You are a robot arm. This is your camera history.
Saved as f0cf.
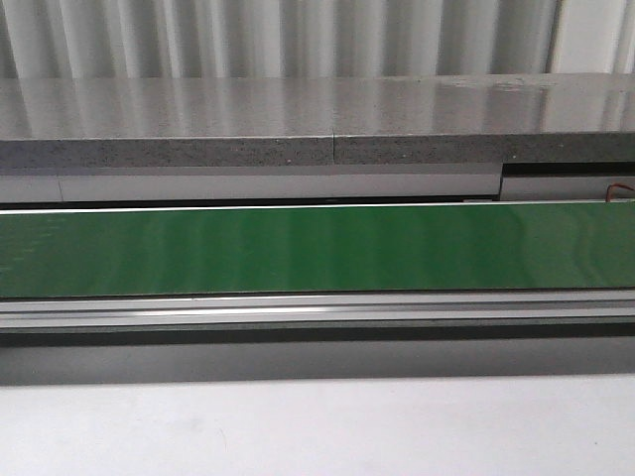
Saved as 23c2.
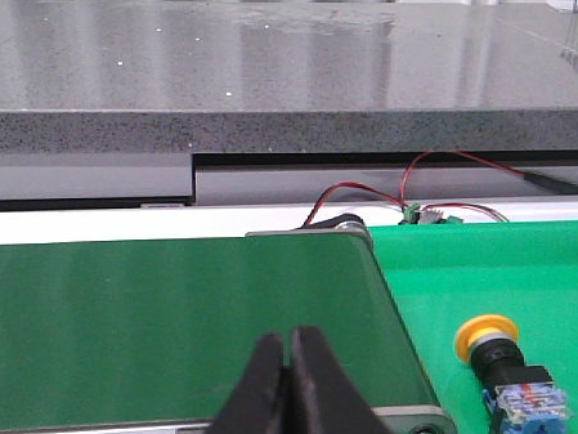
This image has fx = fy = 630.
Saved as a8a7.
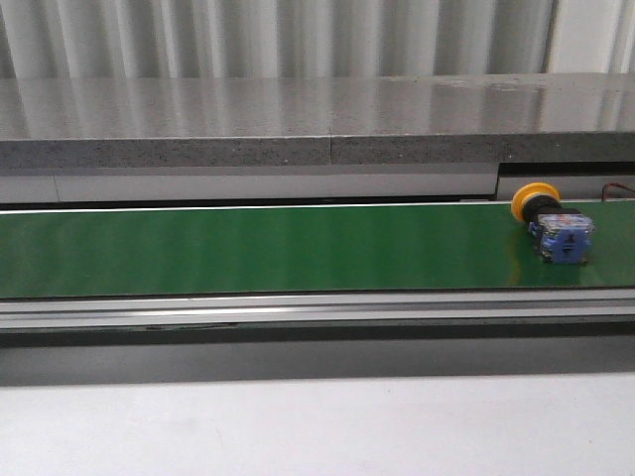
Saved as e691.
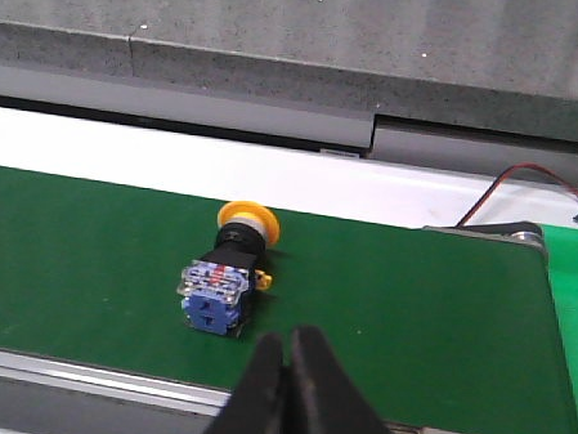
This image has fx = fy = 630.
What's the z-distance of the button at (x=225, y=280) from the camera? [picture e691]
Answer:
33.0 centimeters
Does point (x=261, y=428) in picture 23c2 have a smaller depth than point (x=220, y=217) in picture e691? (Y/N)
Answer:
Y
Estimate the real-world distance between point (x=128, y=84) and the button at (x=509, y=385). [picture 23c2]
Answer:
42.9 centimeters
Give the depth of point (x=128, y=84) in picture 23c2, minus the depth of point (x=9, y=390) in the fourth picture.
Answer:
25.0 centimeters
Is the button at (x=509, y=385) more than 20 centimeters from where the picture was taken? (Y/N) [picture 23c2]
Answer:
Y
